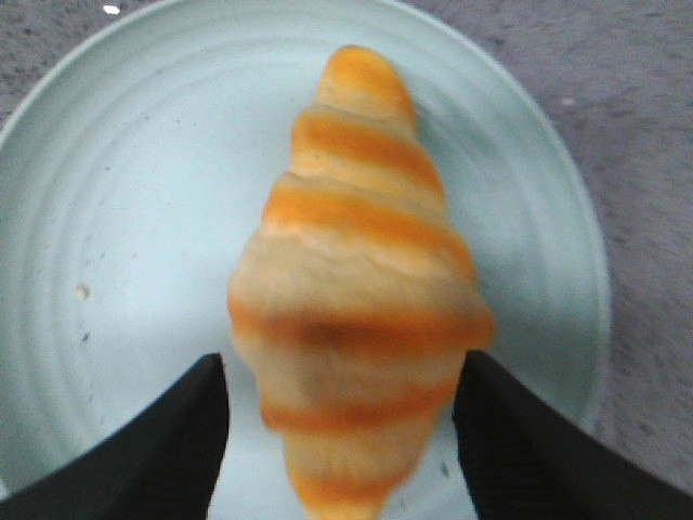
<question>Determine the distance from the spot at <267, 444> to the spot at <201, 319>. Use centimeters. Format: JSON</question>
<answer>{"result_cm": 5.0}</answer>
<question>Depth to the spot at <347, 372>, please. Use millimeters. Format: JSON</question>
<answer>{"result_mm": 141}</answer>
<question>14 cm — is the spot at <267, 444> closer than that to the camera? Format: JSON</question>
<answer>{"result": false}</answer>
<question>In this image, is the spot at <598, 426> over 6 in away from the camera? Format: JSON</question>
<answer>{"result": true}</answer>
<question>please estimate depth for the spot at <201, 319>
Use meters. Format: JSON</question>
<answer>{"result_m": 0.188}</answer>
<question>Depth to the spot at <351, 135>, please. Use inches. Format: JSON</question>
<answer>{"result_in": 6.7}</answer>
